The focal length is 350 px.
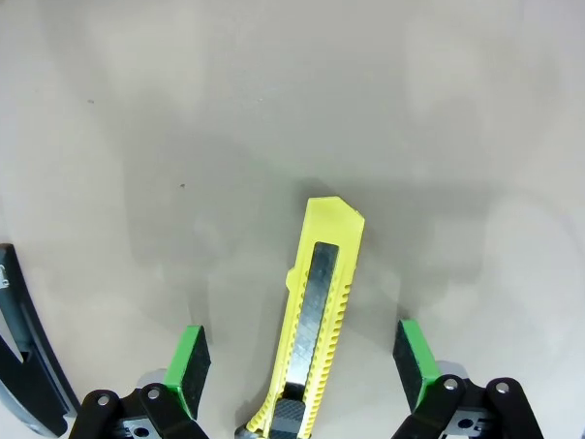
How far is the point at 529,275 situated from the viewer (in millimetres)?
133

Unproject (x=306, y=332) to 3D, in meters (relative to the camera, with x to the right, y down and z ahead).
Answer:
(0.006, 0.047, 0.141)

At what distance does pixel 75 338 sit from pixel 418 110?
206mm

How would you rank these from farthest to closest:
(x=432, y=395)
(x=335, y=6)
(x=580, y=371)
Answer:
(x=580, y=371) > (x=335, y=6) > (x=432, y=395)

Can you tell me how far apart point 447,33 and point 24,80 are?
0.654 ft

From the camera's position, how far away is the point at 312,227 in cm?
12.8

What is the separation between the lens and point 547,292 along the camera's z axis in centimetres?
13.4

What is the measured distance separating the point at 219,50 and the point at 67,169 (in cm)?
9.0

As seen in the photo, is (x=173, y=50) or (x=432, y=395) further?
(x=173, y=50)

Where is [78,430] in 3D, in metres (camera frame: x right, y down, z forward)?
(-0.064, 0.062, 0.077)

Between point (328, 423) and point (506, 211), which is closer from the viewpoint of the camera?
point (506, 211)

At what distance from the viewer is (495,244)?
13.2cm

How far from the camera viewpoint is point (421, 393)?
0.335ft

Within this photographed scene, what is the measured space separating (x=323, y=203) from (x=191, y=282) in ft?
0.222

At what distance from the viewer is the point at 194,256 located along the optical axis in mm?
145

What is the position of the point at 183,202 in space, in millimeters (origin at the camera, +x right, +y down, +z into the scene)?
(-45, -7, 140)

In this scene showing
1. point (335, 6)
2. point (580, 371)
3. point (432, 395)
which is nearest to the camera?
point (432, 395)

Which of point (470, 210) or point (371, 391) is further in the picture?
point (371, 391)

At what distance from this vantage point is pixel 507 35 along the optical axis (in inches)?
4.41

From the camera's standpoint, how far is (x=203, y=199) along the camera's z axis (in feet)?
0.456

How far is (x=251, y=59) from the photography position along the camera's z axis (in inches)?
4.92

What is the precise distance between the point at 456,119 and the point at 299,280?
0.288ft

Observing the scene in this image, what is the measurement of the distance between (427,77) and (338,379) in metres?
0.137
